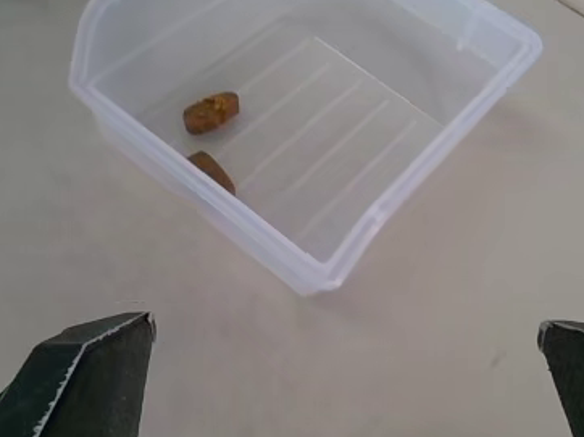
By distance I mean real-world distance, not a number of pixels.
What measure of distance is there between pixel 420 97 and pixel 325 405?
14.1 centimetres

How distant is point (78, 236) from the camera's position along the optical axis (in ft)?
0.653

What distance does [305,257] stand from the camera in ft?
0.596

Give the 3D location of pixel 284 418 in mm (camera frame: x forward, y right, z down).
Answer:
(183, -3, 59)

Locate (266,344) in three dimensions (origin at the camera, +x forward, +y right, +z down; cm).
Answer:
(19.5, -0.8, 3.9)

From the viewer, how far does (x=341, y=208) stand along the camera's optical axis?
0.750 feet

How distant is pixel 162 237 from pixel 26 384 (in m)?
0.141

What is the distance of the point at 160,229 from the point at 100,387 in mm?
134

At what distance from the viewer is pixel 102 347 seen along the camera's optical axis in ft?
0.258

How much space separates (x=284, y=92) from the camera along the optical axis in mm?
255

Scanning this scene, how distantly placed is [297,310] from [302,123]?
0.080 meters

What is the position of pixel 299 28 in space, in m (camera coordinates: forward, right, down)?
(0.273, 0.003, -0.079)

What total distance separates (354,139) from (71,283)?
12.0 centimetres

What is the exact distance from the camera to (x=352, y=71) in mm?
269

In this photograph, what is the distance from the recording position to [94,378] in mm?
74

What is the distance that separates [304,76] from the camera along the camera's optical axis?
0.262 metres

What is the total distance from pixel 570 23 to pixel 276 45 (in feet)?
0.525

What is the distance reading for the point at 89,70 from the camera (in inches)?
7.53
